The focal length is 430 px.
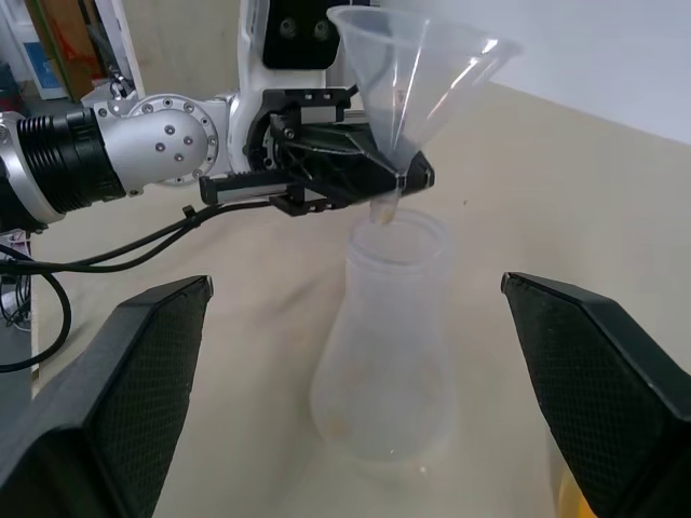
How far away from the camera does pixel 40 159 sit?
8.77 inches

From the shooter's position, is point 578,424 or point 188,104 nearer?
point 578,424

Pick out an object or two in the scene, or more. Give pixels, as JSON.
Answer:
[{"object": "clear conical bottle", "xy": [388, 345]}]

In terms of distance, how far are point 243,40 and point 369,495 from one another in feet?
0.74

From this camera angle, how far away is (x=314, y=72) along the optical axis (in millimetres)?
206

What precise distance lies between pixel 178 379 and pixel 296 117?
0.14 meters

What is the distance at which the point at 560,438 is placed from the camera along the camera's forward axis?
0.251 ft

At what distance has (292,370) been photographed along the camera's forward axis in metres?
0.26

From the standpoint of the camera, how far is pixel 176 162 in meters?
0.25

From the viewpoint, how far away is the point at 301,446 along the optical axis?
22.4 centimetres

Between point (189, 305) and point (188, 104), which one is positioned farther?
point (188, 104)

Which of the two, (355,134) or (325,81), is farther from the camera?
(325,81)

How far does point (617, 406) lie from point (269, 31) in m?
0.19

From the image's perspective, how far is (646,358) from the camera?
62mm

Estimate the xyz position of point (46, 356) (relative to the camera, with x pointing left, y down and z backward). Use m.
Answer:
(0.191, 0.064, -0.274)

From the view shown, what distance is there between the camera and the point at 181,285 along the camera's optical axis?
9.2 cm

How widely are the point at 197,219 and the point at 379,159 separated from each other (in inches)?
8.81

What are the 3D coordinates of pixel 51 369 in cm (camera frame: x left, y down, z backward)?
(18.5, 7.1, -26.9)
